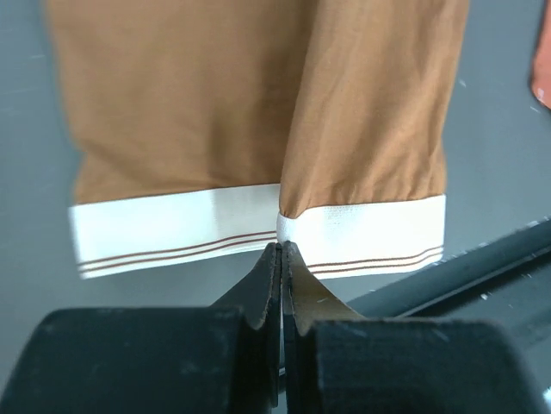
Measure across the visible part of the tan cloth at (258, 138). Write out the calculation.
Physical size ≈ 20.6 cm
Edge pixels: (75, 138), (440, 138)
Size in the image = 440 - 75 = 365 px
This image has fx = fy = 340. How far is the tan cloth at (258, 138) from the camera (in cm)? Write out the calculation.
Depth = focal length × physical size / size in the image = 340 × 20.6 / 365 = 19.2 cm
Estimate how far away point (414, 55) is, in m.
0.19
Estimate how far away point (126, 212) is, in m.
0.17
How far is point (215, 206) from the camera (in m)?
0.18
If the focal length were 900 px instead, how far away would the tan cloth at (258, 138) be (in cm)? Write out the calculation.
Depth = focal length × physical size / size in the image = 900 × 20.6 / 365 = 50.8 cm
